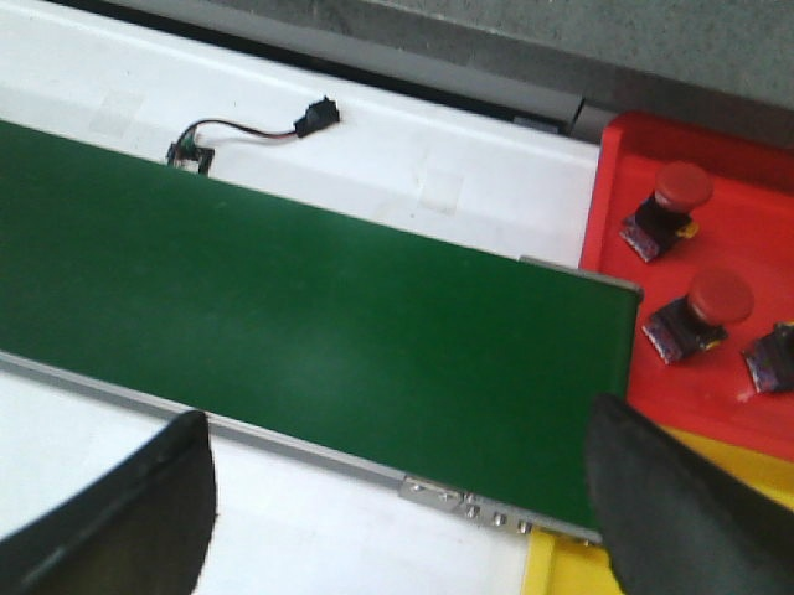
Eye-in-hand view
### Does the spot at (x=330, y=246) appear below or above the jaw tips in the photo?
Above

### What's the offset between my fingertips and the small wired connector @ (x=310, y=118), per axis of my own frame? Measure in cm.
Left 6.9 centimetres / up 2.3 centimetres / forward 42.2 centimetres

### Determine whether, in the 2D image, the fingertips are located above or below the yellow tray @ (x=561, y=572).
Above

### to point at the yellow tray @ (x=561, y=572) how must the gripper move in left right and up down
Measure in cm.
Right 9.8 centimetres / down 22.0 centimetres

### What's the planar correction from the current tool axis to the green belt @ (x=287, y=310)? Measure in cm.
Left 6.6 centimetres / down 7.2 centimetres

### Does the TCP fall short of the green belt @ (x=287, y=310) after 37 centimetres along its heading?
No

